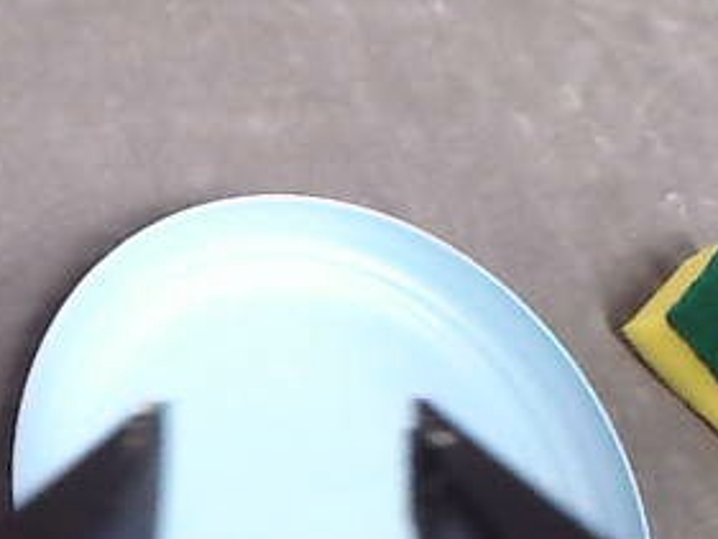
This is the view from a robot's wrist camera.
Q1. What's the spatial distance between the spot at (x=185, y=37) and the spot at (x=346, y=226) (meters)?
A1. 0.107 m

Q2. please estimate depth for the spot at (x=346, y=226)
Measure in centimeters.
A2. 40.3 cm

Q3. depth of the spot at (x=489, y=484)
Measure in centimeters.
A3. 11.0 cm

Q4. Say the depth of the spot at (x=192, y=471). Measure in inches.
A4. 13.6 in

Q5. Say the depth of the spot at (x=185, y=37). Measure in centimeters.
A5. 44.5 cm

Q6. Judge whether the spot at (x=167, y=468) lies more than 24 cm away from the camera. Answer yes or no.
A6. yes

